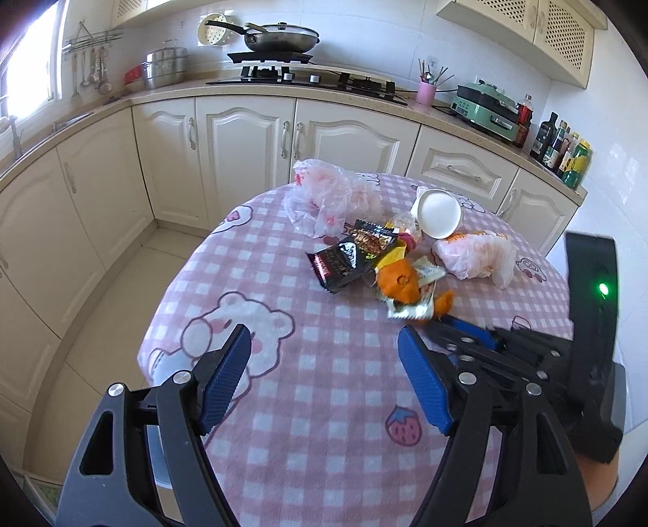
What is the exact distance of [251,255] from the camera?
0.238 meters

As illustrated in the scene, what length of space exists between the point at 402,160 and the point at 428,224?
0.615m

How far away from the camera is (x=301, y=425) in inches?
5.43

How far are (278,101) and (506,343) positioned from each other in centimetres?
86.2

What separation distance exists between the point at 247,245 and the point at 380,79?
2.942 feet

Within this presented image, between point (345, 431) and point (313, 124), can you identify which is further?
point (313, 124)

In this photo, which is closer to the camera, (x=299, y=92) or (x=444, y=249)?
(x=444, y=249)

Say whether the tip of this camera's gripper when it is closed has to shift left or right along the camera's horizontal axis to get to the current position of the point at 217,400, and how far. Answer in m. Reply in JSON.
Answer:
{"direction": "left", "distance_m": 0.037}

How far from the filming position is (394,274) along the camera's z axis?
7.89 inches

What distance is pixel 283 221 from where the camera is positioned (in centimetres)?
28.0

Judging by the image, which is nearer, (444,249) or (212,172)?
(444,249)

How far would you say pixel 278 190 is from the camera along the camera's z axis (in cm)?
32.9

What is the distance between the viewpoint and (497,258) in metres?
0.242

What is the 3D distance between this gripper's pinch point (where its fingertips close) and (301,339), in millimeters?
61

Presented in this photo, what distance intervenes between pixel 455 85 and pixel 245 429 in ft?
4.808

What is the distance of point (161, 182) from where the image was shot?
101.0cm

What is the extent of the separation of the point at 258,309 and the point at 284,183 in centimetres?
81.1

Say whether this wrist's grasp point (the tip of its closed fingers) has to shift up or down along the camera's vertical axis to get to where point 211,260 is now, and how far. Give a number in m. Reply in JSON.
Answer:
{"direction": "up", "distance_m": 0.038}

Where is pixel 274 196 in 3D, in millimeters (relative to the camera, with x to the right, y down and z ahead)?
(-64, -88, 315)

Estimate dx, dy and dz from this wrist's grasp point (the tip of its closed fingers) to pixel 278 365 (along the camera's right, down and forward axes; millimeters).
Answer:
(-32, 37, 36)

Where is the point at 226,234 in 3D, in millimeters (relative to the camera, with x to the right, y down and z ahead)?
(-104, -32, 253)

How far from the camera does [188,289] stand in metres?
0.199

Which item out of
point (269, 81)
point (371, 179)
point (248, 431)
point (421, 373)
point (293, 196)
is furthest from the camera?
point (269, 81)

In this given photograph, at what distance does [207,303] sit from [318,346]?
98mm

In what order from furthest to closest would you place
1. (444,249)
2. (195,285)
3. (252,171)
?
(252,171)
(444,249)
(195,285)

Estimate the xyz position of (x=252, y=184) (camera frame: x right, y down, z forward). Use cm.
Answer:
(-28.5, -32.0, 95.0)

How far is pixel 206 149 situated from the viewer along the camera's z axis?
0.861 m
